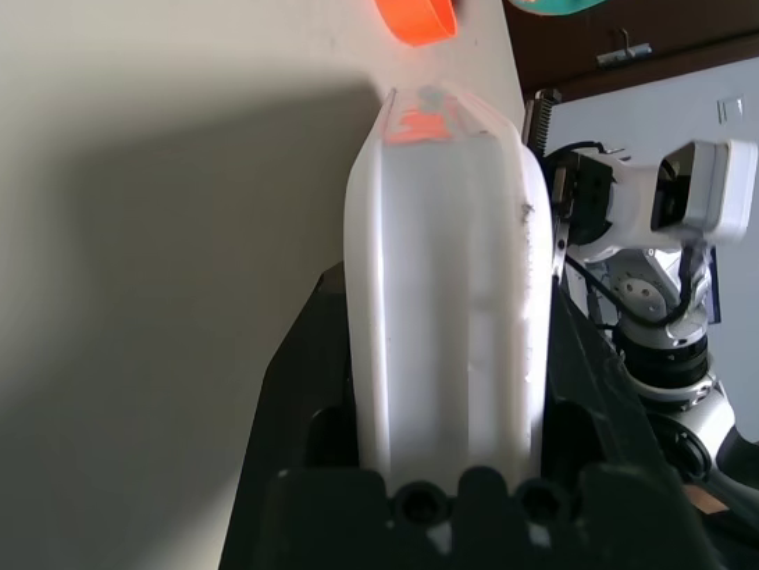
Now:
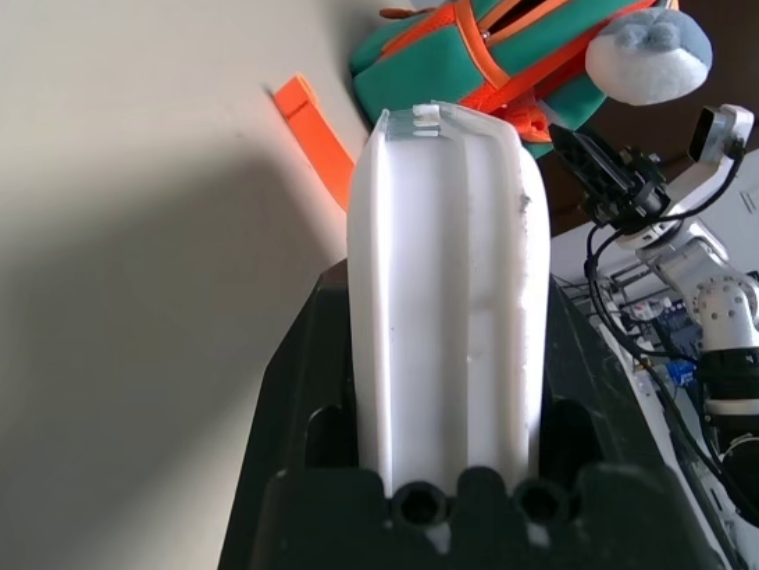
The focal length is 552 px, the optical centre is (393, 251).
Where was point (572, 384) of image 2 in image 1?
on the gripper
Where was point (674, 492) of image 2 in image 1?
on the gripper
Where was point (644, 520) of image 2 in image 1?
on the gripper
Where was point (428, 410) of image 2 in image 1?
moved
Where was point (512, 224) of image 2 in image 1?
moved
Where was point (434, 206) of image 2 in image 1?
moved
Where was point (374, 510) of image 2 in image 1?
on the gripper
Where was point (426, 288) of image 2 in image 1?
moved
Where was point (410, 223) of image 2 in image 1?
moved
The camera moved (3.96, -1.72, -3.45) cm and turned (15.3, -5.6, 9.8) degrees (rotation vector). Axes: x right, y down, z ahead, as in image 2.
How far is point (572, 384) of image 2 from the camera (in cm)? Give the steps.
Match in image 1: it moves with the camera, so can't triangulate
Depth ~ 8.0 cm
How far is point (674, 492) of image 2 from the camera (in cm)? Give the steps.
Match in image 1: it moves with the camera, so can't triangulate
Depth ~ 6.3 cm
